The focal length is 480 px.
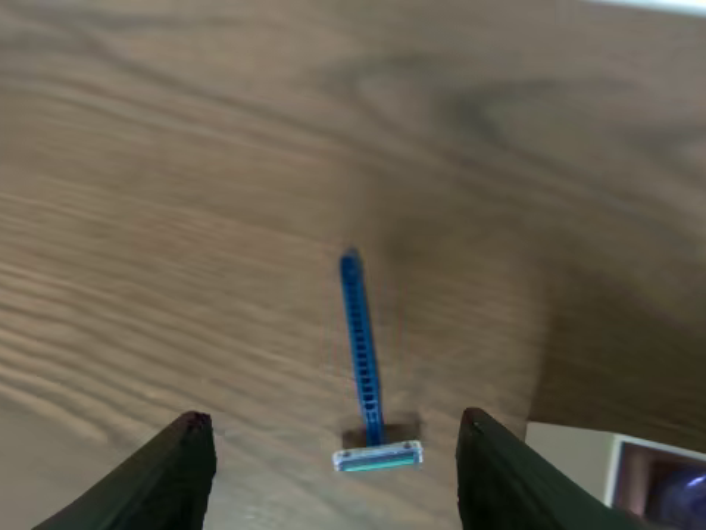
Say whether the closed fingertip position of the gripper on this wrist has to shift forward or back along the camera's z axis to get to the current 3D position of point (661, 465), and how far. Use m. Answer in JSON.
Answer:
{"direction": "forward", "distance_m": 0.075}

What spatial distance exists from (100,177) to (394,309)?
0.206 metres

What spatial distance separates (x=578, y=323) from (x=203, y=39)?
0.301 meters

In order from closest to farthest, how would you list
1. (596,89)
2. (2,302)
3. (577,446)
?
(577,446), (2,302), (596,89)

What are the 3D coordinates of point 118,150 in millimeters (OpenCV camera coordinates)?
(-155, -75, 305)

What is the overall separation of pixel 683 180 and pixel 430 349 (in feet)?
0.584

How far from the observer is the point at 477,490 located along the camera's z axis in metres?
0.084

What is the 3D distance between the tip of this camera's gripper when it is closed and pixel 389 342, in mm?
172

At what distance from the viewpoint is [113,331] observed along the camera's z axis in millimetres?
271

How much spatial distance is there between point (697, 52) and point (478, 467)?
0.341m

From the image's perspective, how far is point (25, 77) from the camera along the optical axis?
324 millimetres

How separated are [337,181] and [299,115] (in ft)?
0.177

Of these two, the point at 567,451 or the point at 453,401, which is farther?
the point at 453,401

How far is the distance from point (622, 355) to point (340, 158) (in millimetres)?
192

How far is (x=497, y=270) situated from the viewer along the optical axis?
27.4cm

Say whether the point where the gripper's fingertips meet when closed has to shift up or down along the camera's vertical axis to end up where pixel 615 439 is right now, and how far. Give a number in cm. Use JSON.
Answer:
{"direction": "down", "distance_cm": 2.7}

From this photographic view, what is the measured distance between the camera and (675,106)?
300mm

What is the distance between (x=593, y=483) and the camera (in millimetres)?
175

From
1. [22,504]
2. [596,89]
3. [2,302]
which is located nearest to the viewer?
[22,504]

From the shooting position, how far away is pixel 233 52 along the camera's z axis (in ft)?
1.059

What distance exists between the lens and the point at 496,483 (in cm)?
7.6

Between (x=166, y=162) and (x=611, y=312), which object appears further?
(x=166, y=162)

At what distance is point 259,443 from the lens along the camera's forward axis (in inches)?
9.90

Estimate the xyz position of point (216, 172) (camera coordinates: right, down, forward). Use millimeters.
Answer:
(-86, -58, 297)

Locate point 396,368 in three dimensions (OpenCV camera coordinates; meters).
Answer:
(0.023, 0.056, 0.261)

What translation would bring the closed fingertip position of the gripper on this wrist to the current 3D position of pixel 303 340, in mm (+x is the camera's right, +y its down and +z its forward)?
(-21, 8, 171)

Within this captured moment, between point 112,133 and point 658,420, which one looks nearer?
point 658,420
